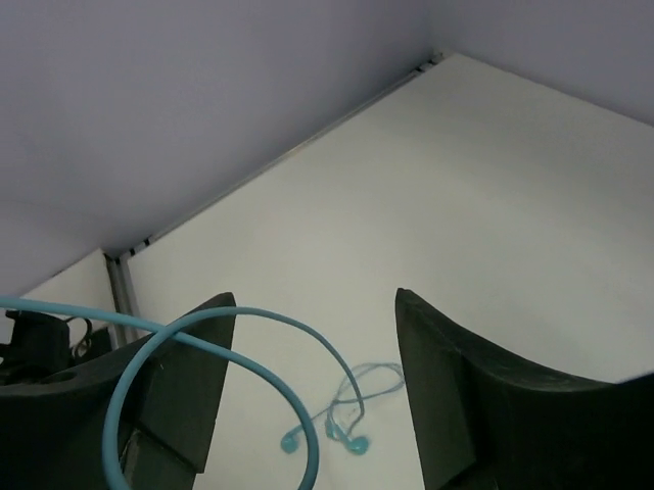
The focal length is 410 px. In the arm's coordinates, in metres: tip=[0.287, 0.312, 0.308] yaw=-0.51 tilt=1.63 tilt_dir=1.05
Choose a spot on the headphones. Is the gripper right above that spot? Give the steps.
Headphones: at (358, 444)
Where the gripper would land: (415, 483)
Offset right in the image ≈ -0.050 m
Offset up in the image ≈ 0.038 m
Image right, in the arm's axes = (cos(yaw), sin(yaw)) = (cos(-0.51), sin(-0.51)) = (0.873, -0.488)
Image up, in the arm's axes = (-sin(yaw), cos(yaw)) = (0.488, 0.873)
Move = offset right * image right + offset up * image up = -0.050 * (0.873, -0.488) + 0.038 * (0.488, 0.873) = (-0.025, 0.058) m
Target = tip + move = (0.287, 0.312) + (-0.025, 0.058) = (0.262, 0.370) m
Distance to move = sqrt((-0.025)^2 + 0.058^2) = 0.063 m
Lined up (within 0.02 m)? 0.063 >= 0.02, so no
